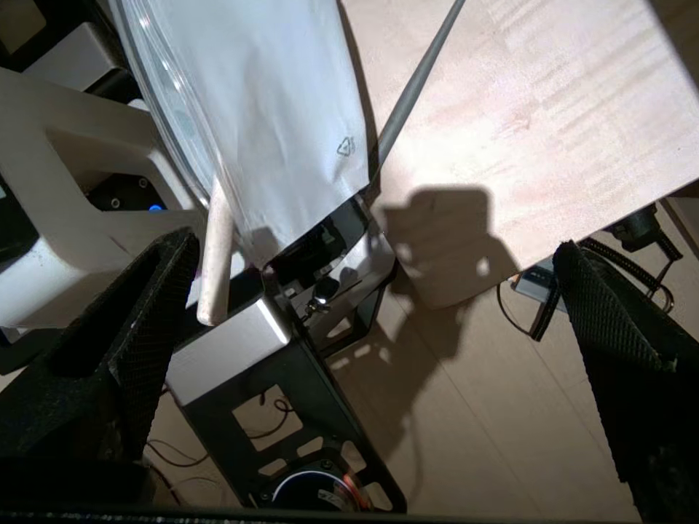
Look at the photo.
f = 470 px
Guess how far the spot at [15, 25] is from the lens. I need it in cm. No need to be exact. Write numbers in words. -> Forty-seven centimetres.
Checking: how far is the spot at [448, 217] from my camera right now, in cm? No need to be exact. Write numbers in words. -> Thirty-three centimetres.
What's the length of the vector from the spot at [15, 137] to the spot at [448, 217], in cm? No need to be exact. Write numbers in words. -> Twenty-six centimetres.
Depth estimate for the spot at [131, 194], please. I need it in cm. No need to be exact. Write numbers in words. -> Forty-nine centimetres.
